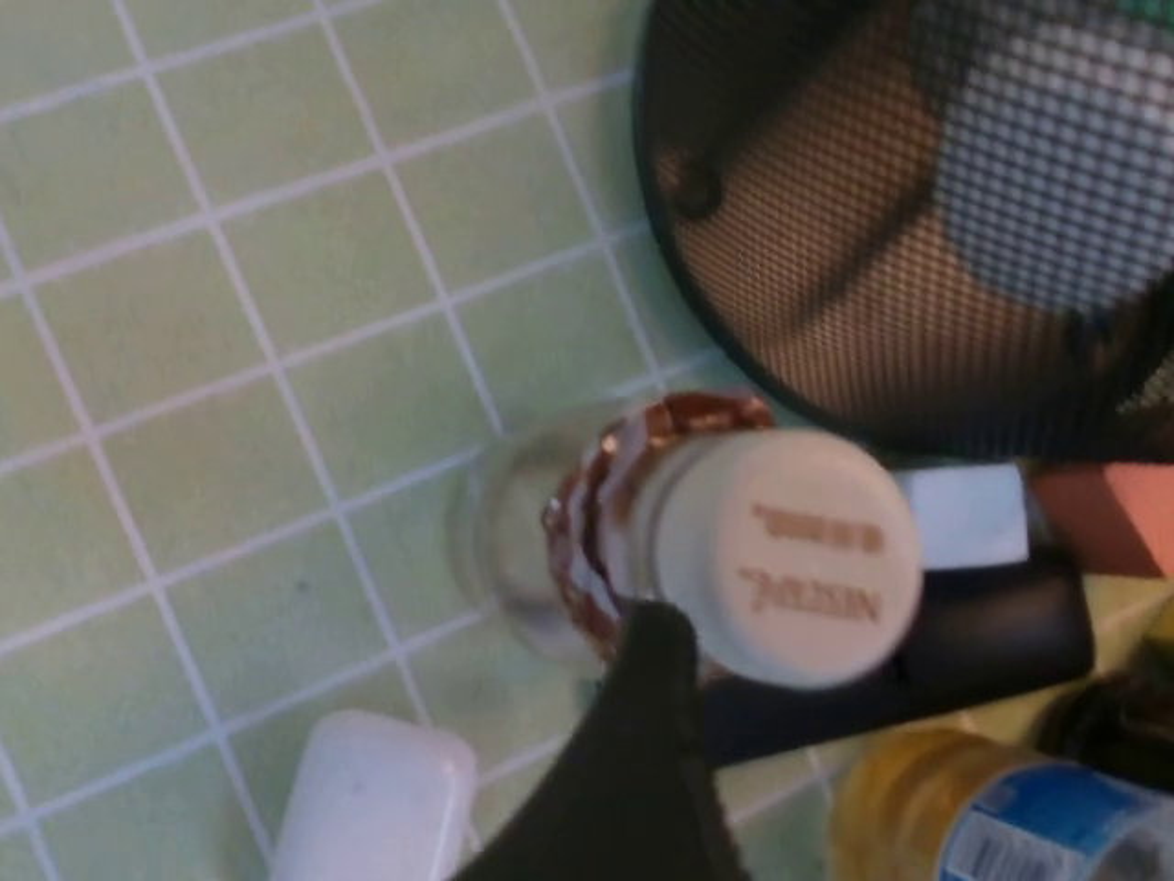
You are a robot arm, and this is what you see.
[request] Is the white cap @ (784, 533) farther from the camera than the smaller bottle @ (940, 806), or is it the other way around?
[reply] smaller bottle
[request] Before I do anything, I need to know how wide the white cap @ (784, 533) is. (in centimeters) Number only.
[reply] 3.3
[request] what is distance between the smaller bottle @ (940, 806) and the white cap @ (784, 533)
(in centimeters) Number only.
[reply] 15.9
